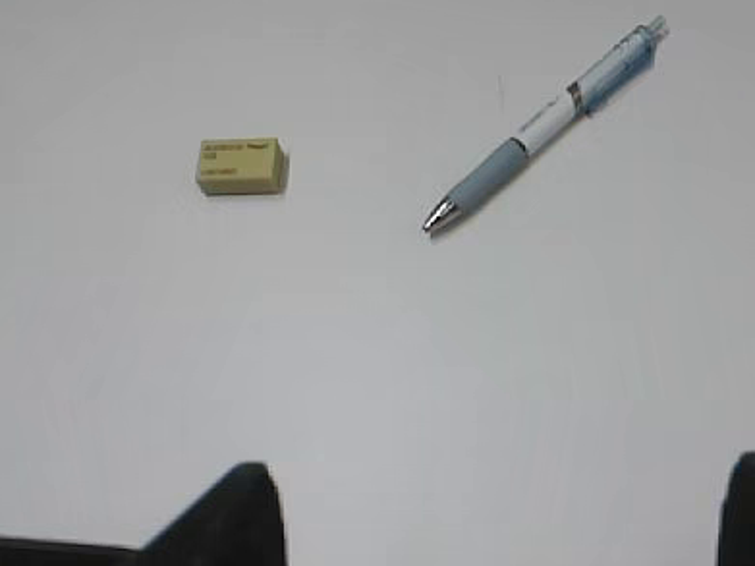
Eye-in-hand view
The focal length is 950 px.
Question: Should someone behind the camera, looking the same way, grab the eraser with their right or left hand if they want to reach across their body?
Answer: right

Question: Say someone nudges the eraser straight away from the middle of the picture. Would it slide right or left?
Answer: left

